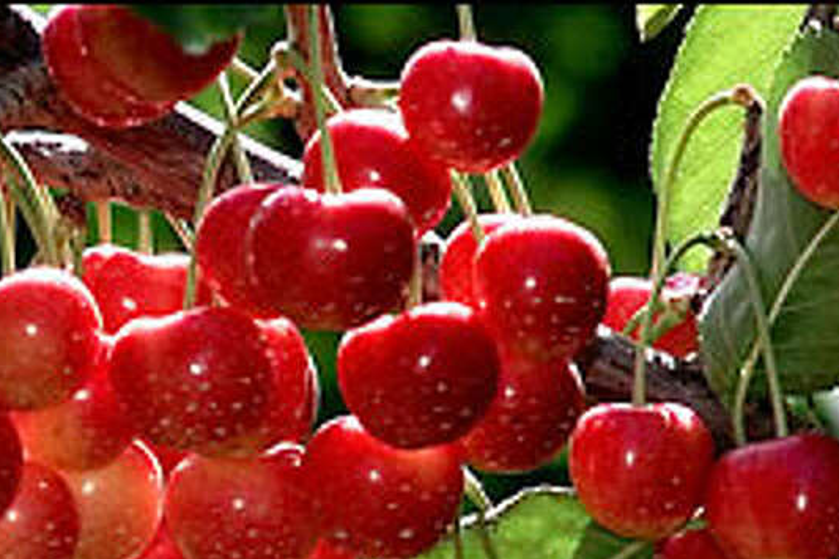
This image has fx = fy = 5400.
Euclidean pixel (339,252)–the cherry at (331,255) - 1 mm
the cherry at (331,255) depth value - 692 mm
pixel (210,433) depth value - 712 mm
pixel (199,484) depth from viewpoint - 734 mm
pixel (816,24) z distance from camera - 757 mm
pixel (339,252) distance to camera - 692 mm
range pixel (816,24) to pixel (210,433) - 114 mm
